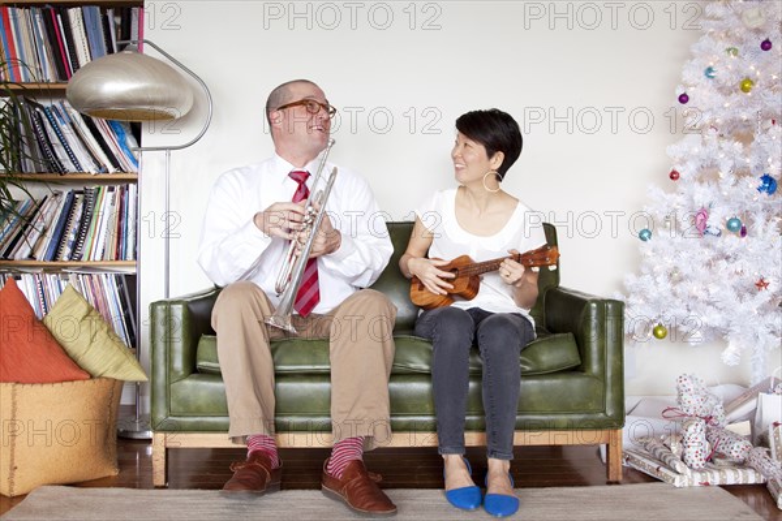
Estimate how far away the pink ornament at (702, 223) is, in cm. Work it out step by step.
Edge pixels: (703, 208), (700, 235)
Physical span ≈ 10.5 cm
Span in pixels = √((703 − 700)² + (235 − 208)²) = 27 px
Focal length ≈ 810 px
Distance = focal length × physical span ÷ span in pixels = 810 × 10.5 ÷ 27 = 315.0 cm
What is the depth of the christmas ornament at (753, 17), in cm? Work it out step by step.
Edge pixels: (741, 18), (765, 18)
Physical span ≈ 8.8 cm
Span in pixels = 765 − 741 = 24 px
Distance = focal length × physical span ÷ span in pixels = 810 × 8.8 ÷ 24 = 297.0 cm
